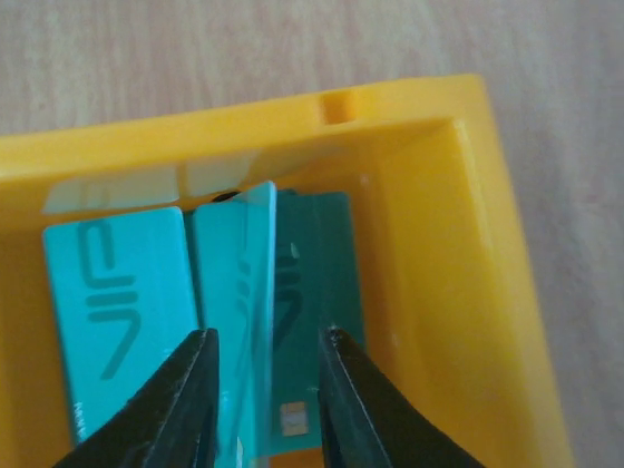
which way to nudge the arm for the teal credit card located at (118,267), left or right Left.
